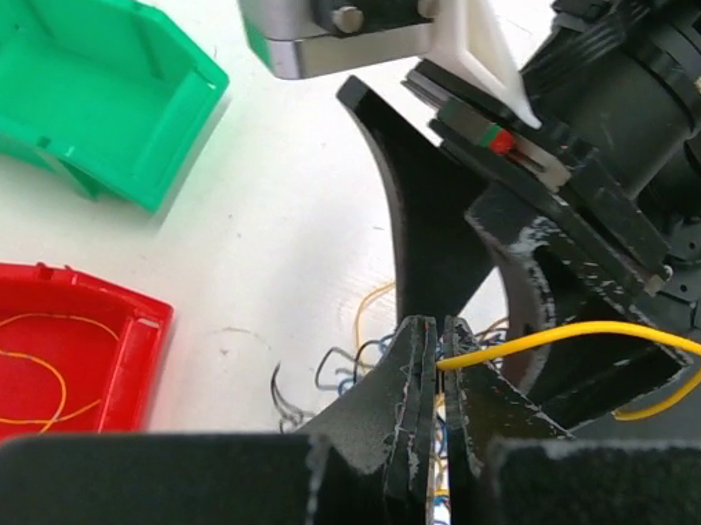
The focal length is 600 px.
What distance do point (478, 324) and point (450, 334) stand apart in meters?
0.328

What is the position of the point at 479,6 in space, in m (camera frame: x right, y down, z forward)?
(0.030, -0.059, 0.134)

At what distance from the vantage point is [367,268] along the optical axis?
45.1 centimetres

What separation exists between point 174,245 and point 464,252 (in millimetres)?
267

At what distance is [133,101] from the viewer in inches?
19.10

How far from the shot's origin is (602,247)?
0.456ft

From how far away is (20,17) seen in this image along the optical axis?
1.577 feet

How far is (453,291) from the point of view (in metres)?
0.256

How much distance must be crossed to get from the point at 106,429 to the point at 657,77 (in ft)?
1.123

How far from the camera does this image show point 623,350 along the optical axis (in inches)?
7.07

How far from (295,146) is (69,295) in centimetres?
19.3

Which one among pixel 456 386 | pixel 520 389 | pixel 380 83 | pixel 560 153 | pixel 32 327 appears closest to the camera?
pixel 456 386

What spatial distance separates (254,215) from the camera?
1.512 ft

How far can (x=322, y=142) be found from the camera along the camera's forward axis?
0.483 m

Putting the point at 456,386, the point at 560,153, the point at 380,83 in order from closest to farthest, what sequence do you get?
the point at 456,386, the point at 560,153, the point at 380,83

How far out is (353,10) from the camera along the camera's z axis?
125 millimetres

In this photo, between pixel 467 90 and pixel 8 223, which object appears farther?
pixel 8 223

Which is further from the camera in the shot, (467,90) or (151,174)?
(151,174)

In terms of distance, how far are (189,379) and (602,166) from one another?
0.337m

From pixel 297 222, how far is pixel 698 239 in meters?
0.332

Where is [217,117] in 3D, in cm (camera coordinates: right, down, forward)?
(-10.3, -11.3, 48.6)

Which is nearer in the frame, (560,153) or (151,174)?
(560,153)

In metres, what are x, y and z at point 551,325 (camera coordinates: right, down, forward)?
(0.054, 0.018, 0.155)
